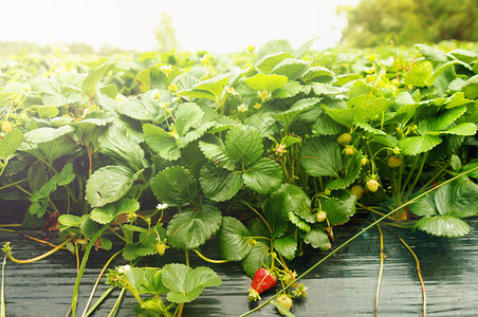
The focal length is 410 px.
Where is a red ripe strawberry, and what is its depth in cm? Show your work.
Position in the image: (261, 283)
Opposite edges: (249, 299), (270, 272)
Size in the image = √((270 − 249)² + (299 − 272)²) = 34 px
Physical size ≈ 4.2 cm
Distance = focal length × physical size ÷ size in the image = 410 × 4.2 ÷ 34 = 50.6 cm
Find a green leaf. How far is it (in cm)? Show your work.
Position in the image: (187, 281)
Opposite edges: (163, 282), (220, 279)
Size in the image = √((220 − 163)² + (282 − 279)²) = 57 px
Physical size ≈ 6.6 cm
Distance = focal length × physical size ÷ size in the image = 410 × 6.6 ÷ 57 = 47.5 cm
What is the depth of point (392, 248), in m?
0.552
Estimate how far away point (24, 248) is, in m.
0.606
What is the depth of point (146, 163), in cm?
57.0
